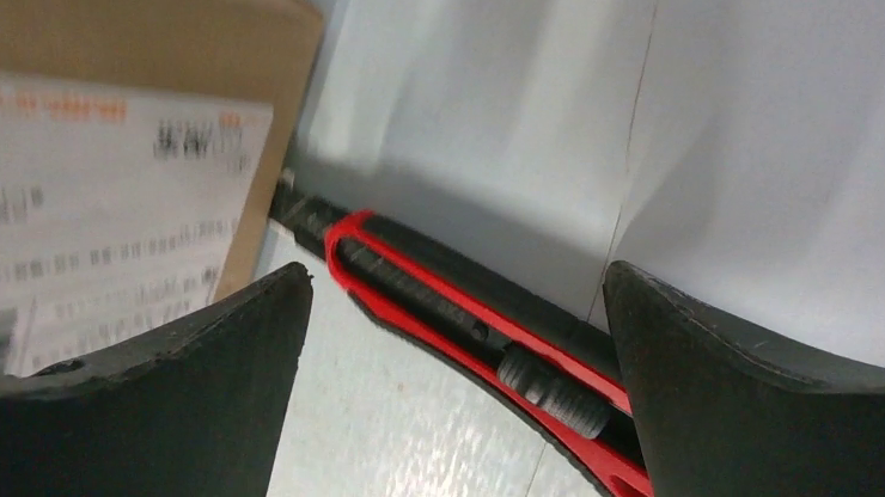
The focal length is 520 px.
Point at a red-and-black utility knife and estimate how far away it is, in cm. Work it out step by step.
Location: (532, 354)
Edge pixels: (448, 362), (509, 281)
Apparent span = sqrt((509 - 448)**2 + (362 - 281)**2) = 101 px
Real span ~ 3.0 cm
Distance = focal length * real span / apparent span = 520 * 3.0 / 101 = 15.4 cm
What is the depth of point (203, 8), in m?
0.114
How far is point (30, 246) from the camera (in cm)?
9.7
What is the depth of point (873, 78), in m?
0.120
